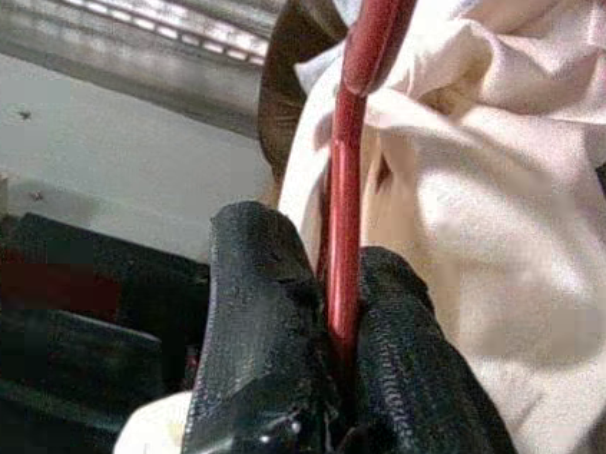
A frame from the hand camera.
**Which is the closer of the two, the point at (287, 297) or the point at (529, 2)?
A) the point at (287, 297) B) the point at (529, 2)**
A) the point at (287, 297)

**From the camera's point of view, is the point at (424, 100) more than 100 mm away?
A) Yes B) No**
A) Yes

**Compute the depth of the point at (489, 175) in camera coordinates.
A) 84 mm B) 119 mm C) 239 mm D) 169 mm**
D) 169 mm

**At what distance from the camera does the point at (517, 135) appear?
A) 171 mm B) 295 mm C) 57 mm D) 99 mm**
A) 171 mm

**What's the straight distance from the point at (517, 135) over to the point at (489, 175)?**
15 mm

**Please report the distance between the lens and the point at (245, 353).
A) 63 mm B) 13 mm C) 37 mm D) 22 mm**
A) 63 mm

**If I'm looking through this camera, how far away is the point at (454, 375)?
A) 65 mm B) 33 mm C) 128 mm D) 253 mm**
A) 65 mm

